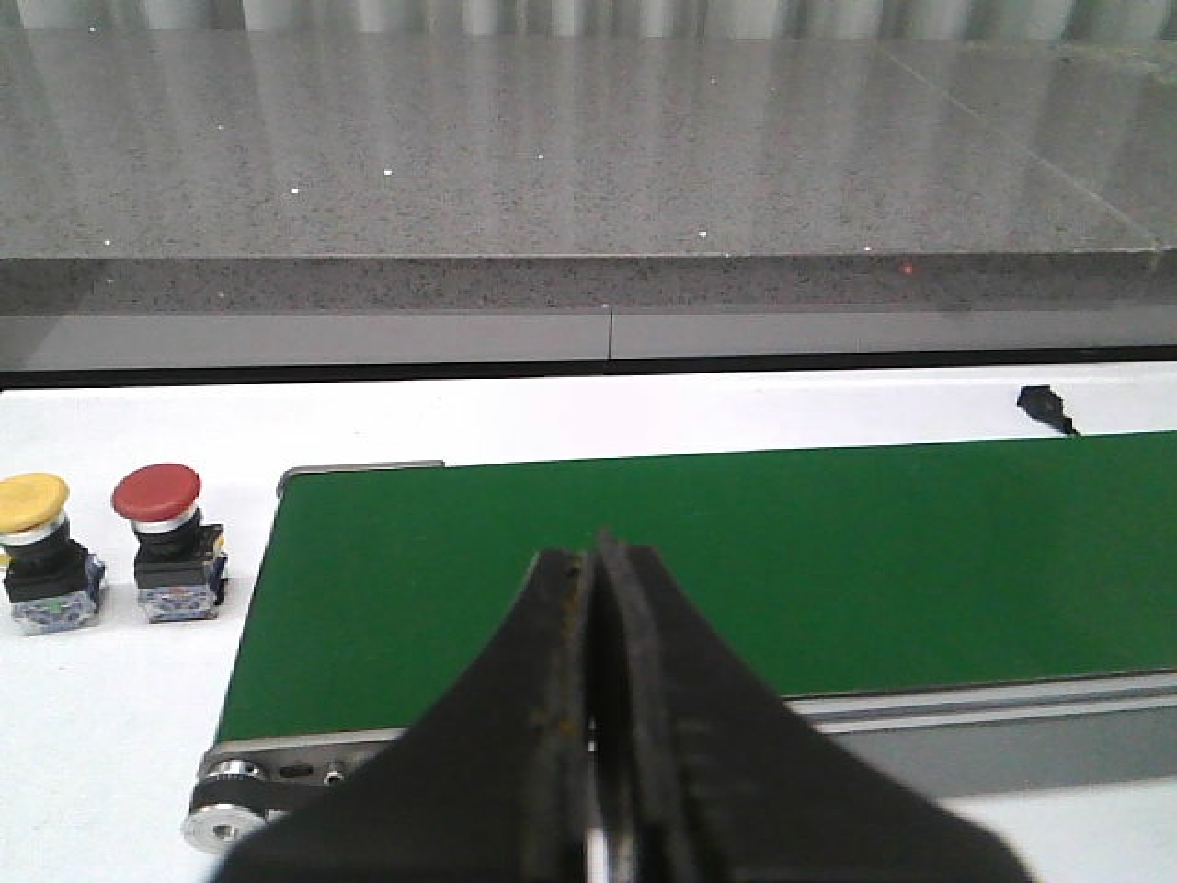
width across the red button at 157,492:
1.5 in.
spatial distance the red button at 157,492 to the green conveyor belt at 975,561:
14.7 in.
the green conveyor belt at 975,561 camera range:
15.8 in.
